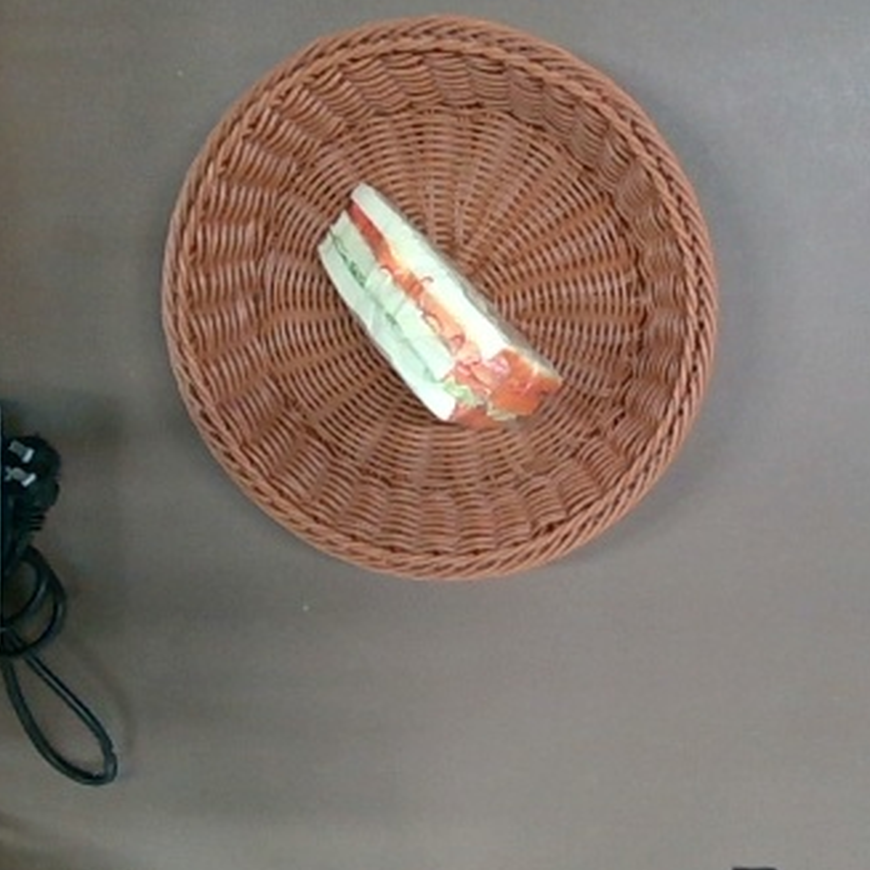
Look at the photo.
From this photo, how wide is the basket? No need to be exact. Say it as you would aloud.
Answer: twenty-nine centimetres
